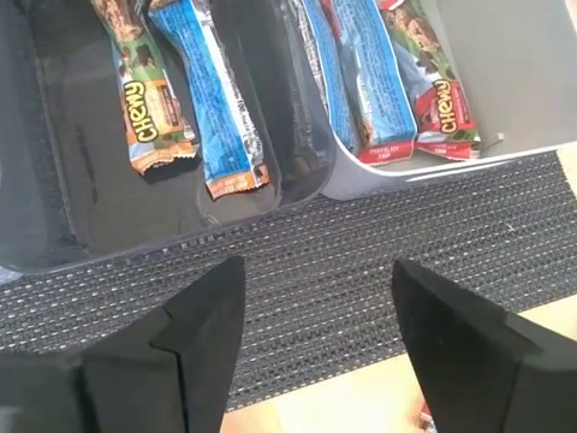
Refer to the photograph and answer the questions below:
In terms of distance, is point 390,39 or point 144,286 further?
point 390,39

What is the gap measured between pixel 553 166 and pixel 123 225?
0.932 feet

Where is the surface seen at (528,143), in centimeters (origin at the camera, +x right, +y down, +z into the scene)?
(14.3, -4.3, 23.1)

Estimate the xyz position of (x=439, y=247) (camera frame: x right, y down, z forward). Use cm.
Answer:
(9.5, 1.9, 24.4)

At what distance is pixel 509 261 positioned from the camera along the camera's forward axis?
250 mm

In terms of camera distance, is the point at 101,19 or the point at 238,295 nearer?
the point at 238,295

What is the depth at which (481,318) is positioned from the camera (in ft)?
0.24

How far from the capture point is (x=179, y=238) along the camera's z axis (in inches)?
8.28

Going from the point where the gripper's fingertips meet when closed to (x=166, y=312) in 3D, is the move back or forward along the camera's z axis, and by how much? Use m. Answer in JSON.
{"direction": "back", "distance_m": 0.039}

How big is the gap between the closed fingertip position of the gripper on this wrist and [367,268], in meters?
0.13

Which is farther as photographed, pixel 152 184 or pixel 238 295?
pixel 152 184

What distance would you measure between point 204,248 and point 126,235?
43 mm

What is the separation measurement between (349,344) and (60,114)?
210mm

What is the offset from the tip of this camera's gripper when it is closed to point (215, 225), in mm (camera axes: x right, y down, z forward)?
(-51, -14, 110)

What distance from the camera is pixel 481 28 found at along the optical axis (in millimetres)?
256

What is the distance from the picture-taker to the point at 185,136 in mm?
213

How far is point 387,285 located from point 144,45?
195 millimetres

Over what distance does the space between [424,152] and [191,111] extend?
0.469 ft

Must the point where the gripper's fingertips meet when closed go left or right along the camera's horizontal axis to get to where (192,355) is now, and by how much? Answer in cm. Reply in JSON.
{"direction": "left", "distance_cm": 2.5}

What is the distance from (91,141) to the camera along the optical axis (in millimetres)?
216

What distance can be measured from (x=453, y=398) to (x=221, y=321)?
0.161 feet

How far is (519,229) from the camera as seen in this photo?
256 millimetres

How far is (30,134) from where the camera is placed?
0.19 m

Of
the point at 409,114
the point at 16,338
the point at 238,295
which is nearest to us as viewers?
the point at 238,295

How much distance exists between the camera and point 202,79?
0.21m

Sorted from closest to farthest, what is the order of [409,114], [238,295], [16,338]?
1. [238,295]
2. [16,338]
3. [409,114]

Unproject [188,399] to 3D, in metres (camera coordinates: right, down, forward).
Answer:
(-0.016, 0.030, 0.063)
